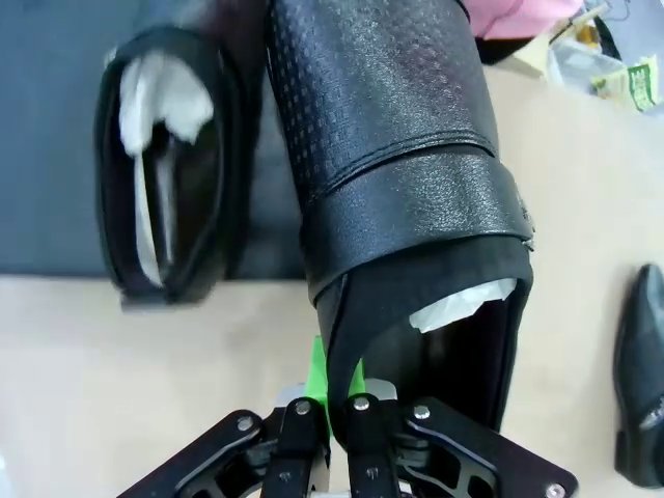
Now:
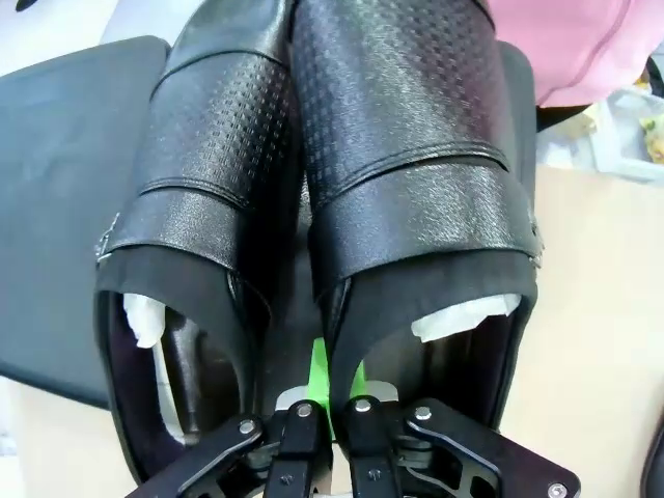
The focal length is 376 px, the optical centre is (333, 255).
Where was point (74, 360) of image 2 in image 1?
[52, 239]
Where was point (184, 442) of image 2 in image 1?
[159, 279]
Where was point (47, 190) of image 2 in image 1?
[41, 81]
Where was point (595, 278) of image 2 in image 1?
[537, 164]
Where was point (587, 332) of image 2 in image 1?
[536, 211]
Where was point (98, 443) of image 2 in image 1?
[69, 350]
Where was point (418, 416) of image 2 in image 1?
on the gripper
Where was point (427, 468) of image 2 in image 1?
on the gripper
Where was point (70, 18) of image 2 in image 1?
out of view
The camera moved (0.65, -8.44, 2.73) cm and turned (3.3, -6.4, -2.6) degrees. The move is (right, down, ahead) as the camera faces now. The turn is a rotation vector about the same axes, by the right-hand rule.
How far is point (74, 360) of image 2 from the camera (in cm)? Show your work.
Match in image 1: (52, 239)
Lens distortion: too large to triangulate
Depth by eye: about 22.2 cm
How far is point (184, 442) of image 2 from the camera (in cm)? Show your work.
Match in image 1: (159, 279)
Lens distortion: too large to triangulate
Depth by eye: about 18.3 cm
